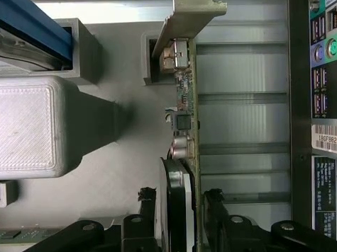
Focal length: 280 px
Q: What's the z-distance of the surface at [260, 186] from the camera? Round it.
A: That's 22 centimetres.
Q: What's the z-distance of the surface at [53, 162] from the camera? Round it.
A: That's 8 centimetres.
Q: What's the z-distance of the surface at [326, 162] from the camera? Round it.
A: That's 21 centimetres.
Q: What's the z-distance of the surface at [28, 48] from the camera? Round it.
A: That's 13 centimetres.
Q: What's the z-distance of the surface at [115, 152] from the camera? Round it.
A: That's 22 centimetres.
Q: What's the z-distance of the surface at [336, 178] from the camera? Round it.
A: That's 21 centimetres.
